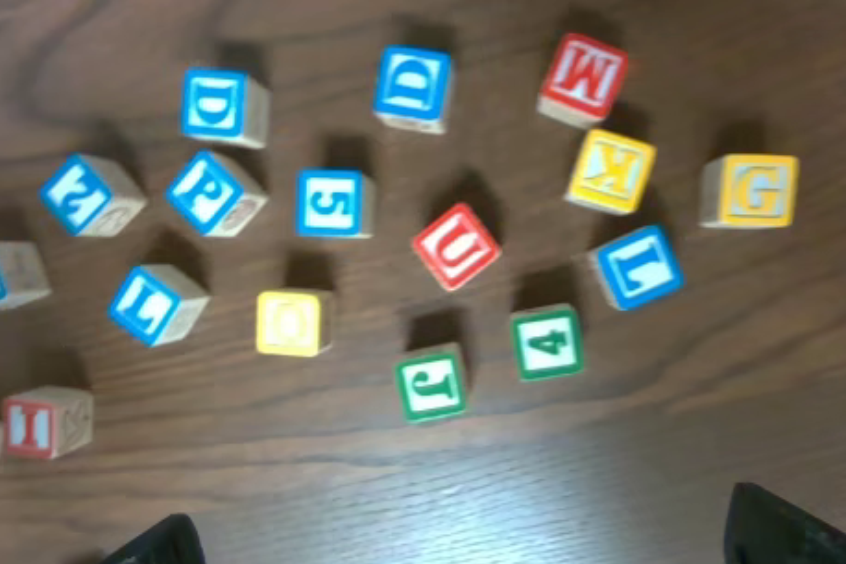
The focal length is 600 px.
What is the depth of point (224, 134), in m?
0.28
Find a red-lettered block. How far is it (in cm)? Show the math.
Position in the image: (457, 248)
Edges: (429, 268), (483, 226)
Size in pixels = √((483 - 429)² + (268 - 226)²) = 68 px
Actual size ≈ 3.2 cm
Depth = focal length · actual size / size in pixels = 600 · 3.2 / 68 = 28.2 cm
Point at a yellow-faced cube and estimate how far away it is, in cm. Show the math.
Position in the image: (617, 158)
Edges: (600, 209), (622, 137)
Size in pixels = √((622 - 600)² + (209 - 137)²) = 75 px
Actual size ≈ 3.3 cm
Depth = focal length · actual size / size in pixels = 600 · 3.3 / 75 = 26.4 cm
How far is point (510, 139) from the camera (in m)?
0.30
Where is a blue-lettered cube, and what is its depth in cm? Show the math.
Position in the image: (416, 76)
Edges: (407, 127), (420, 49)
Size in pixels = √((420 - 407)² + (127 - 49)²) = 79 px
Actual size ≈ 3.4 cm
Depth = focal length · actual size / size in pixels = 600 · 3.4 / 79 = 25.8 cm
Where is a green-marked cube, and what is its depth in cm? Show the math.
Position in the image: (547, 331)
Edges: (542, 309), (554, 377)
Size in pixels = √((554 - 542)² + (377 - 309)²) = 69 px
Actual size ≈ 3.2 cm
Depth = focal length · actual size / size in pixels = 600 · 3.2 / 69 = 27.8 cm
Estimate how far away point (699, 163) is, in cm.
29.1
